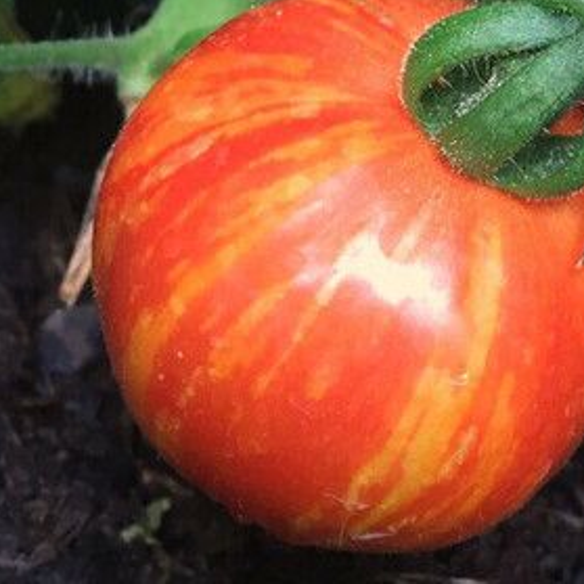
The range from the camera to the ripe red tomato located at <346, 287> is 9.3 in.
